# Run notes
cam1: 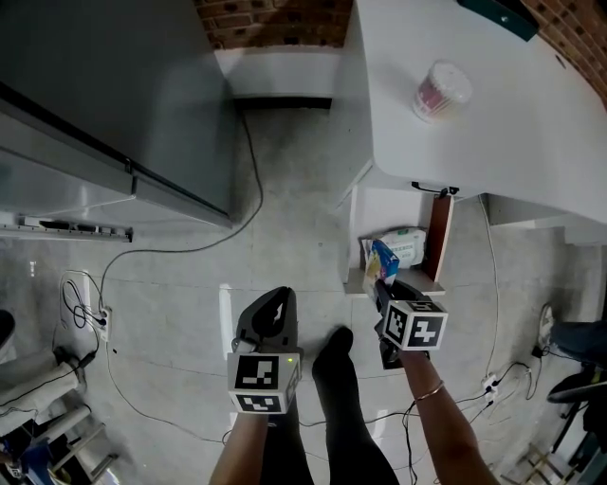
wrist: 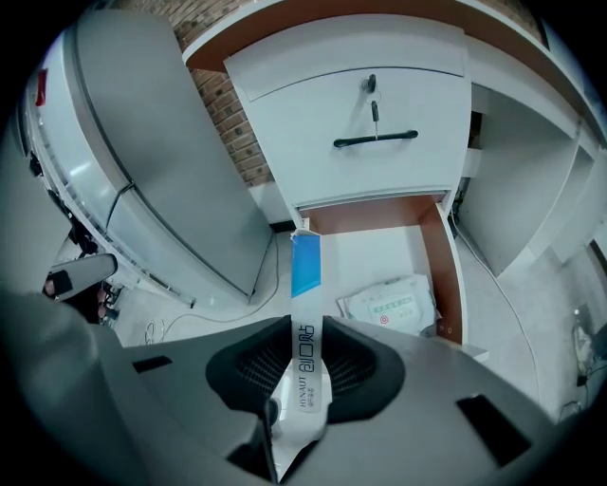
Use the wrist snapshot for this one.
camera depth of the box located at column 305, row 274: 10 cm
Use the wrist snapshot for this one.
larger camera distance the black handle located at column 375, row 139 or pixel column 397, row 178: pixel column 397, row 178
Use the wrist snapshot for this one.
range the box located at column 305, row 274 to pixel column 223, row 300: 75 cm
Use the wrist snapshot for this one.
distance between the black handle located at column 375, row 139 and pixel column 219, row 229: 63 cm
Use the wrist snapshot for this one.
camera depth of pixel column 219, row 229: 56 cm
